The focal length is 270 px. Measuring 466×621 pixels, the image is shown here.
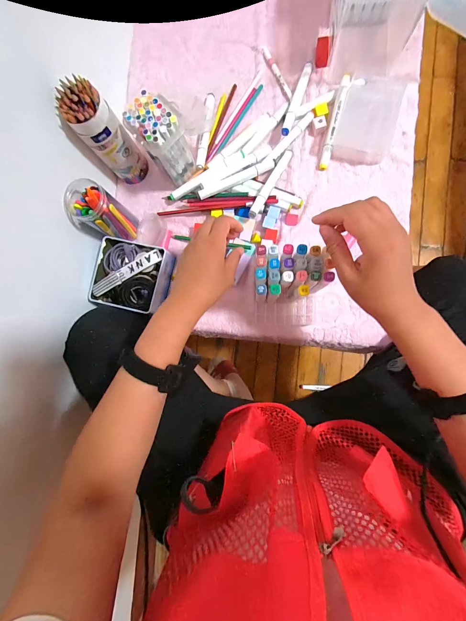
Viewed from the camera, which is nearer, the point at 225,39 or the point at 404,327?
the point at 404,327

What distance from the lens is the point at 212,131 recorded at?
51.7cm

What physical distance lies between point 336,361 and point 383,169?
0.64 meters

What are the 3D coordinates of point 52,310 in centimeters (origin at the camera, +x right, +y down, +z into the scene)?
(-28.3, 0.0, 42.6)

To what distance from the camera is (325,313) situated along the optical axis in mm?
488

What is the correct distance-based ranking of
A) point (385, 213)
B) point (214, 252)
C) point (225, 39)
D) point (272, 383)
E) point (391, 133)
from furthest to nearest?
1. point (272, 383)
2. point (225, 39)
3. point (391, 133)
4. point (214, 252)
5. point (385, 213)

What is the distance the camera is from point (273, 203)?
1.603 feet

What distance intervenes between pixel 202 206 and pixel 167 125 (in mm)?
139

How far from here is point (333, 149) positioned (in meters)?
0.50

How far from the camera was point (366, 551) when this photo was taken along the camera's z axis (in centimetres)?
19.7

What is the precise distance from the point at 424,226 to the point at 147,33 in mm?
951

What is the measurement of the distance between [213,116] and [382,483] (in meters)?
0.64

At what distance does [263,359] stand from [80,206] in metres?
0.74

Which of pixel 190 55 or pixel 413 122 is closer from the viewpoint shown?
pixel 413 122

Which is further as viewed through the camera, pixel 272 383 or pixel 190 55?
pixel 272 383

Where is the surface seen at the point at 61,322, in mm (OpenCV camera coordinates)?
(-281, 20, 446)

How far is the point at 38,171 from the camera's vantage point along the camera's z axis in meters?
0.41

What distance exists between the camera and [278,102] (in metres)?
0.51

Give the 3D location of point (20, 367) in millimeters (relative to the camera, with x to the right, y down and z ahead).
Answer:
(-295, 79, 379)

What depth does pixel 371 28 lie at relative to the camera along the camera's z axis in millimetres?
498

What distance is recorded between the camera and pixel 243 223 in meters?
0.49

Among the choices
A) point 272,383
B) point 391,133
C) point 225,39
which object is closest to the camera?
point 391,133

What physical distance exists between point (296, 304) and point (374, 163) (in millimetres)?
288
